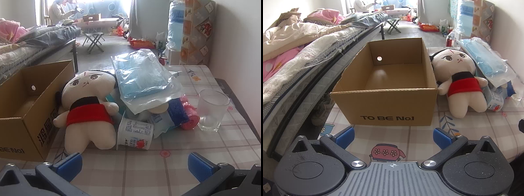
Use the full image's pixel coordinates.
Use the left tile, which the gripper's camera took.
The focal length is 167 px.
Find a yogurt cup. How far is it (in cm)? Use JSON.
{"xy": [135, 134], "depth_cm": 28.6}
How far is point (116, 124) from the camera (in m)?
0.316
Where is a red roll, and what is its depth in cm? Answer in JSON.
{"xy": [190, 116], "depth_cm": 34.1}
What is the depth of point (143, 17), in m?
2.353
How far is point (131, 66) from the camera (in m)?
0.381
